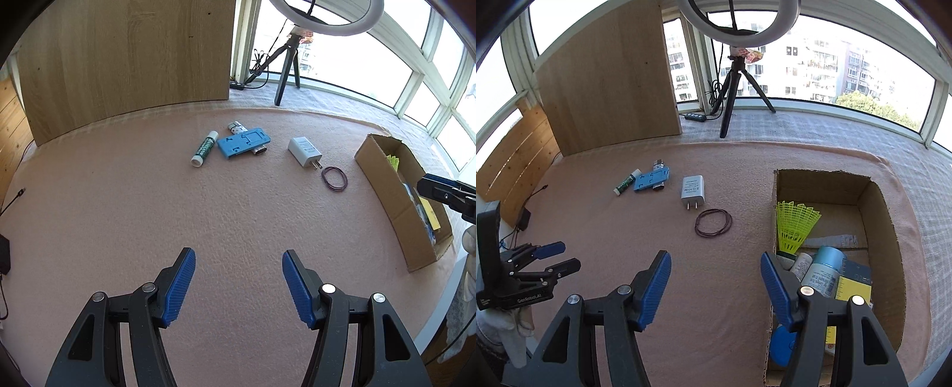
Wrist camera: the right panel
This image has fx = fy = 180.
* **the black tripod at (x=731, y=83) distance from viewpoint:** 13.5 inches
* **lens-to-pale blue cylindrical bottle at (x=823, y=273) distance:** 6.9 inches
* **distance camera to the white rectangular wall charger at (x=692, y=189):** 11.5 inches
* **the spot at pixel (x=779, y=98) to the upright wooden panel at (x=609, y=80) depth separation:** 5.1 inches
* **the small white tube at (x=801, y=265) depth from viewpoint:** 7.7 inches
